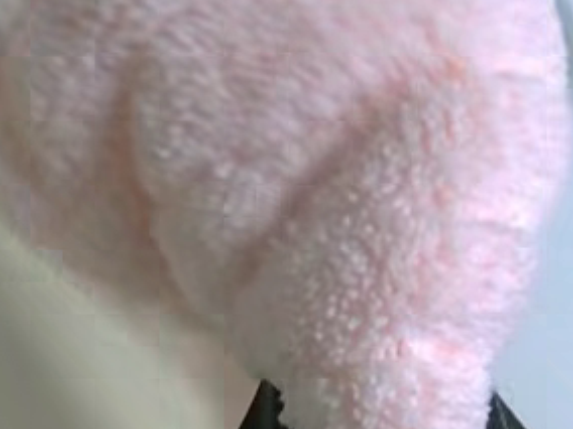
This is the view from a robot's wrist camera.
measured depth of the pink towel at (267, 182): 7 cm
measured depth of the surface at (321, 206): 7 cm
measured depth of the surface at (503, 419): 6 cm
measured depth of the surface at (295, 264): 7 cm
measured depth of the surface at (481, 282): 6 cm
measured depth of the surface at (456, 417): 6 cm
